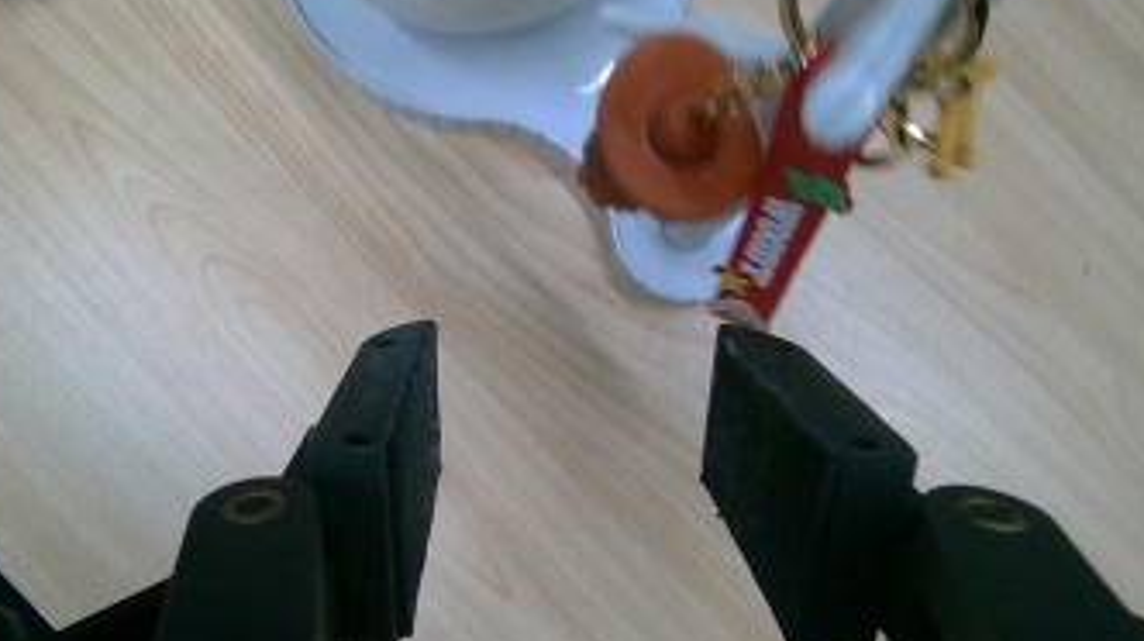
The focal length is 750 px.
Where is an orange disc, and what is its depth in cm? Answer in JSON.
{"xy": [673, 153], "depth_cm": 15.8}
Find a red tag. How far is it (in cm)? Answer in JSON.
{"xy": [801, 191], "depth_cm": 15.1}
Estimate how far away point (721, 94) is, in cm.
15.6
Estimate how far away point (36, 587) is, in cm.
28.5
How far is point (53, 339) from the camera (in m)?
0.29
